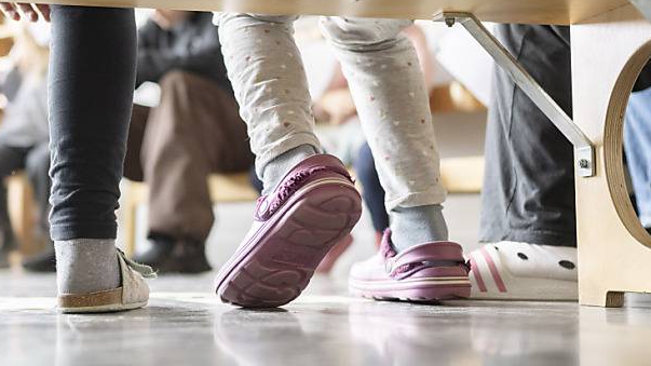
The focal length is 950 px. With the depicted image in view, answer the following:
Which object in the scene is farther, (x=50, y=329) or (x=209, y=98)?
(x=209, y=98)

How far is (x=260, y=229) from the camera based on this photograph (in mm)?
918

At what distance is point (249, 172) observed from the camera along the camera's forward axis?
282 cm

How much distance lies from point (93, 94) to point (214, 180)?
199 cm

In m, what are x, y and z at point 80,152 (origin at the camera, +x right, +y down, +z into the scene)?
(-0.23, -0.03, 0.87)

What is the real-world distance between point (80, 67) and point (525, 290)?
616mm

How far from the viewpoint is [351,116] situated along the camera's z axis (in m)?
2.83

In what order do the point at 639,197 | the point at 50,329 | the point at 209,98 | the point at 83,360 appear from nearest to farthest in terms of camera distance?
the point at 83,360, the point at 50,329, the point at 639,197, the point at 209,98

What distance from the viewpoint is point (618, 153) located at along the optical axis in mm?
1042

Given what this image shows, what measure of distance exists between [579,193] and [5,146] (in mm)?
2765

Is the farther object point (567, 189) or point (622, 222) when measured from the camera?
point (567, 189)

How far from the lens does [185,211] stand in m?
2.59

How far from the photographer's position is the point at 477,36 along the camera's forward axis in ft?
3.35

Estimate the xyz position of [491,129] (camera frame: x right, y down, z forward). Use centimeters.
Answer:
(23, -8, 135)

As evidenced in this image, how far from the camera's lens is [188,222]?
8.47ft

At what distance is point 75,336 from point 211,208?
202 centimetres

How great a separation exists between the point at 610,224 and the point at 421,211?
20 centimetres

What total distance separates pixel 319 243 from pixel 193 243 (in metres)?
1.71

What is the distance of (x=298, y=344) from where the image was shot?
609 millimetres

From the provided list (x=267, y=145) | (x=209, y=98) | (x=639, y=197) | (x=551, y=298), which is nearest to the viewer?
(x=267, y=145)

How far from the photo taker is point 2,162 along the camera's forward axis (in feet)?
11.1

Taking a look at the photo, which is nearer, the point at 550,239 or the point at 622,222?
the point at 622,222

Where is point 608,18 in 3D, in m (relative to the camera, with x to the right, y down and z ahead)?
(0.30, -0.17, 1.02)
